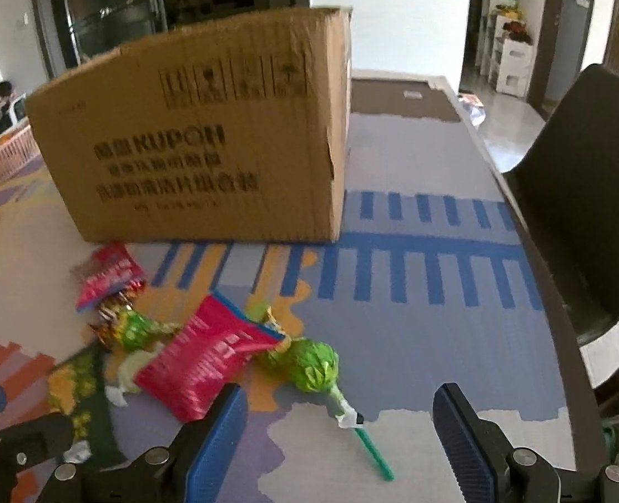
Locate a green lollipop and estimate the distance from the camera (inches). (313, 366), 5.9 inches
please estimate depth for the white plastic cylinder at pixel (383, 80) Not in frame
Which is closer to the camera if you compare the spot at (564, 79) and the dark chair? The dark chair
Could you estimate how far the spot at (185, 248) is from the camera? 10.0 inches
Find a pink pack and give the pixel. (202, 363)
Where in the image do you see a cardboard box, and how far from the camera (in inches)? (202, 146), 7.5 inches
